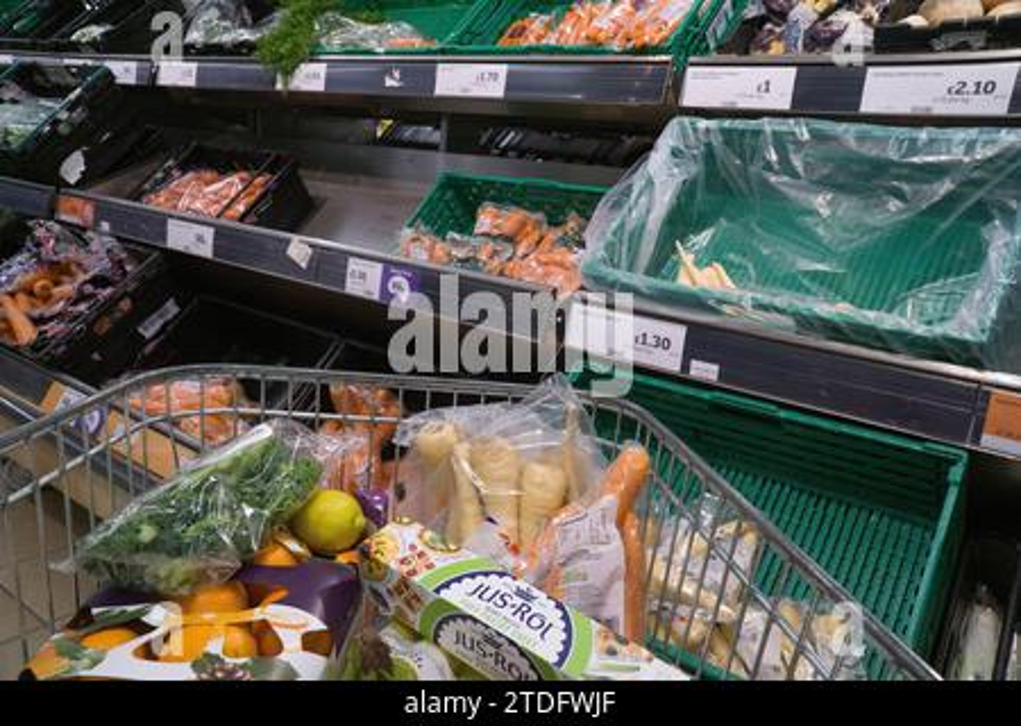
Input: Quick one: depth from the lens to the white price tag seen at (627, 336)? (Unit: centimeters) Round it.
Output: Its depth is about 122 cm.
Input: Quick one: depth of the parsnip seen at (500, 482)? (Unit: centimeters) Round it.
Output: Its depth is about 106 cm.
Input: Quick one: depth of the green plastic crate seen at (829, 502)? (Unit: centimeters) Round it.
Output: Its depth is about 123 cm.
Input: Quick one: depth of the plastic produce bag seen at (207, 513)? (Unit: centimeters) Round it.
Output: Its depth is about 94 cm.
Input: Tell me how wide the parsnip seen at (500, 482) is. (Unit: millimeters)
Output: Around 48 mm across.
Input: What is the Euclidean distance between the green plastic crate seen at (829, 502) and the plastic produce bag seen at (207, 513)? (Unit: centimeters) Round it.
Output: approx 78 cm
